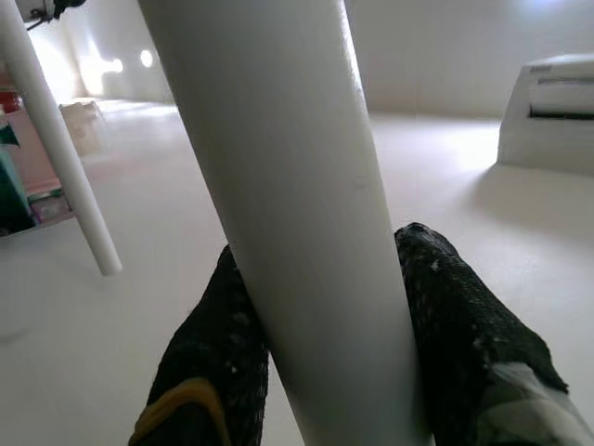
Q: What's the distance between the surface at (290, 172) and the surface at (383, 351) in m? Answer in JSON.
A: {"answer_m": 0.036}
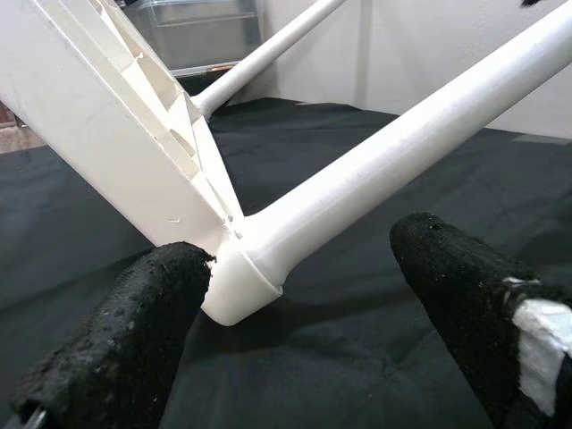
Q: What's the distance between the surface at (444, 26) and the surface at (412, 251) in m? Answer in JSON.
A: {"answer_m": 0.622}
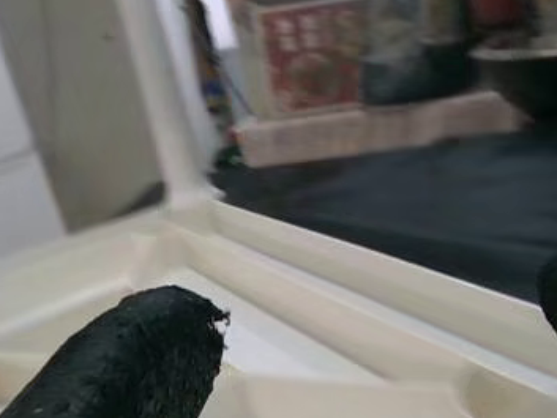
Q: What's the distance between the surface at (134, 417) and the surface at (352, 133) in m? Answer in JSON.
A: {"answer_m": 1.075}
